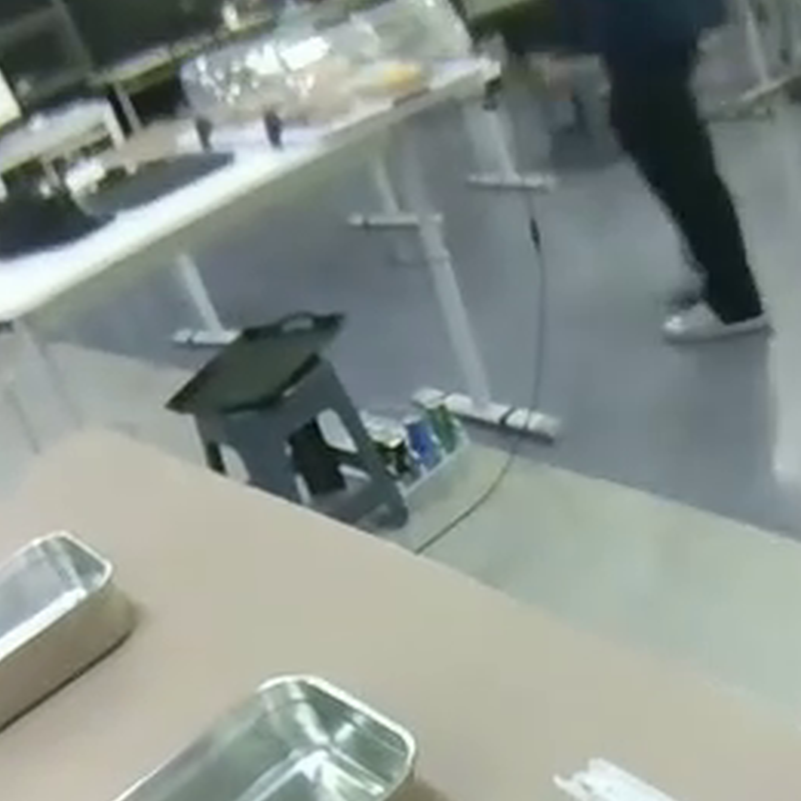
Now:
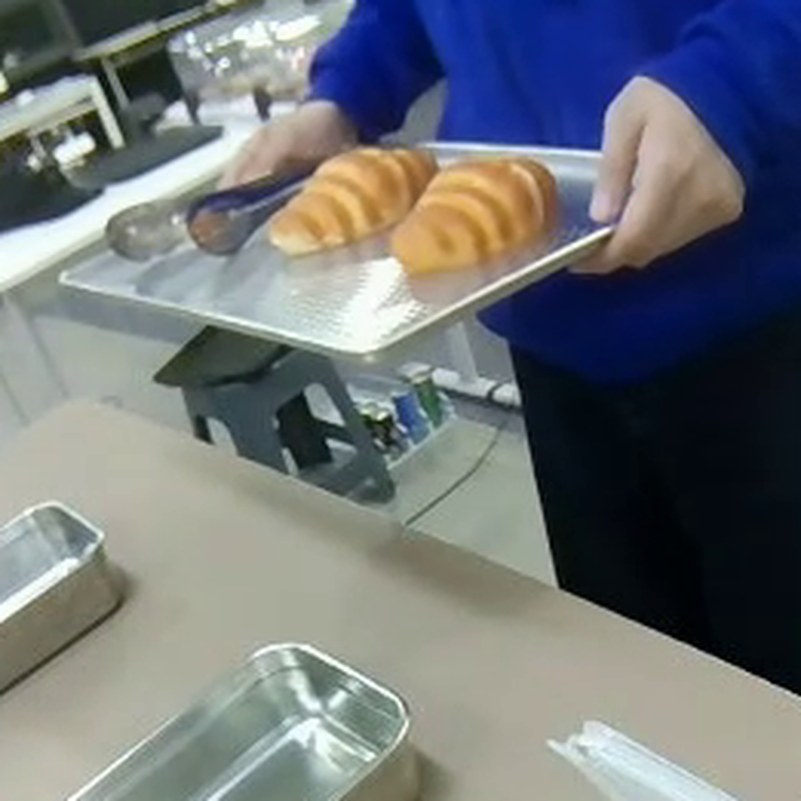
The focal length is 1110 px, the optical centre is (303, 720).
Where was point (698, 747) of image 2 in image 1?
[708, 781]
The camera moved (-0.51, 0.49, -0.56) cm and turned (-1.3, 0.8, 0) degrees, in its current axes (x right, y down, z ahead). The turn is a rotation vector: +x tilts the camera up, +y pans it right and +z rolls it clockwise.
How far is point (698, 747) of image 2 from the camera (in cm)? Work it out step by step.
Match in image 1: (708, 781)
Lens distortion: too large to triangulate
Depth: about 53.9 cm
